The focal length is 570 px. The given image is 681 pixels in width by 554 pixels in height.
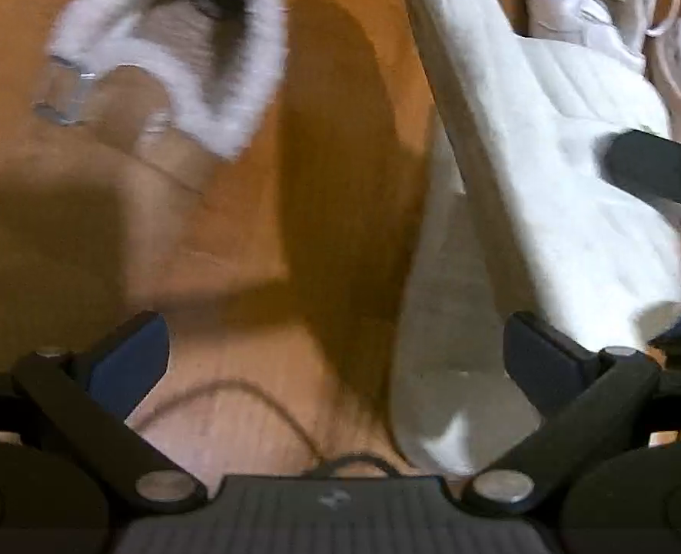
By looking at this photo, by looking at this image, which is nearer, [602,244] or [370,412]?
[602,244]

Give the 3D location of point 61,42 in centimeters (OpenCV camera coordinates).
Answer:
(-11.5, -9.2, 19.9)

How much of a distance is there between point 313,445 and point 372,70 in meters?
0.233

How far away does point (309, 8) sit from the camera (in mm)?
343

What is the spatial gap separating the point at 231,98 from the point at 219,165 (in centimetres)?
2.9

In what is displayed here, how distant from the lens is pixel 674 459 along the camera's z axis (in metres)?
0.062

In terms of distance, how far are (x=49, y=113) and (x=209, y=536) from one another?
0.662 ft

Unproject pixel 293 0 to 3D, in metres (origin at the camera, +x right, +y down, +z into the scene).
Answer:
(-0.031, -0.177, 0.338)

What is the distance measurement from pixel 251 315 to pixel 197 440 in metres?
0.068

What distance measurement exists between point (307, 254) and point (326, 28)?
152 millimetres

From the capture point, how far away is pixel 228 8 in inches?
11.14

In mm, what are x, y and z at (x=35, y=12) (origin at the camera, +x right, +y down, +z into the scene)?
(-170, -140, 259)

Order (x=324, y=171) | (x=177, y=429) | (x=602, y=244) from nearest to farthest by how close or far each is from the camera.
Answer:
(x=602, y=244)
(x=177, y=429)
(x=324, y=171)

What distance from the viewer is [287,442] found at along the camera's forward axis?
0.278 m

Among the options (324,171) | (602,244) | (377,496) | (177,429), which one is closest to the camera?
(377,496)

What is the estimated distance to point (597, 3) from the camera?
39.7 cm

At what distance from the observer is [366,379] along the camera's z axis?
30.4 centimetres

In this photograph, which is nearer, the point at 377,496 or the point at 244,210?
the point at 377,496

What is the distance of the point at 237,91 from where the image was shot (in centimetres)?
23.0

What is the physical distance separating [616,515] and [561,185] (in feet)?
0.384

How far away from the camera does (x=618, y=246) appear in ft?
0.504

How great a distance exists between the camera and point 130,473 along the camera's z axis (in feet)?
0.216
